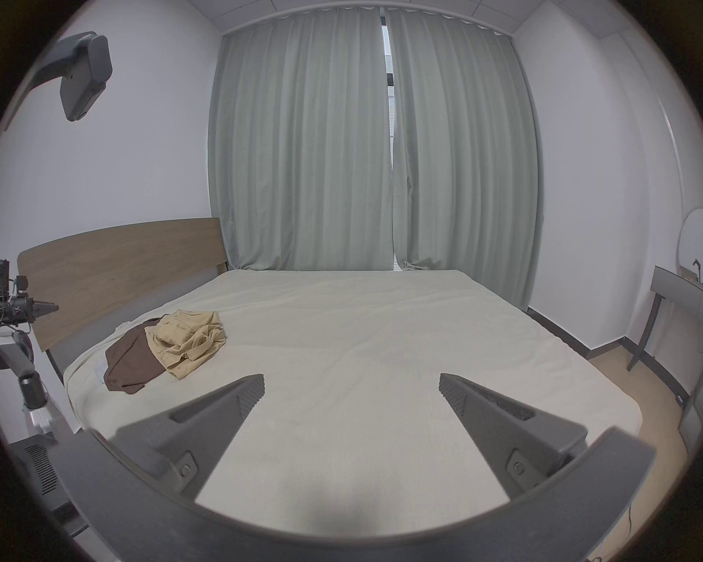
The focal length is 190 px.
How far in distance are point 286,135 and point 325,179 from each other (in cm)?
47.9

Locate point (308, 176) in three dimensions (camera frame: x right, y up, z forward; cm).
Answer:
(-31.2, 77.8, 128.0)

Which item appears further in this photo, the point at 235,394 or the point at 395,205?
the point at 395,205

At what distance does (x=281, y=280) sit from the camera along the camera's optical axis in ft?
4.103

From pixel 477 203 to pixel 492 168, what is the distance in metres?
0.309

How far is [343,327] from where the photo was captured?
67.6 centimetres

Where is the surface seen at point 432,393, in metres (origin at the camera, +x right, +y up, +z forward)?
(0.186, -0.254, 0.375)

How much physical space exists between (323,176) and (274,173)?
41.2 centimetres

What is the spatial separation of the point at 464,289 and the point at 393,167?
0.965 metres

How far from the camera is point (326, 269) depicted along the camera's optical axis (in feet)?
4.992

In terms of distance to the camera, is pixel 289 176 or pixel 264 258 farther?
pixel 264 258

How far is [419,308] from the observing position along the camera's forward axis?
805 mm

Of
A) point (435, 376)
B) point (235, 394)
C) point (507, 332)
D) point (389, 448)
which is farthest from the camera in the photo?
point (507, 332)

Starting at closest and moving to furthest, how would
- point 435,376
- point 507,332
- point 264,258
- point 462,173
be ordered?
point 435,376
point 507,332
point 462,173
point 264,258

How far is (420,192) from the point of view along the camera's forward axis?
1229 mm

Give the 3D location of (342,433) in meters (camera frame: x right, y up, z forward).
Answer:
(-0.016, -0.287, 0.301)

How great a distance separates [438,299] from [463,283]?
15.13 inches

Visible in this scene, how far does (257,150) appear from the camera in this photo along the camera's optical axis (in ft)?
3.974

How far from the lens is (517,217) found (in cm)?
119.1

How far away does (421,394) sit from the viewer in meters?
0.375

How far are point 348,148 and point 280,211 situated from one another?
2.256ft

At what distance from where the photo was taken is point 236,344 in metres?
0.566

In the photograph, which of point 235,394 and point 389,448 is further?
point 389,448
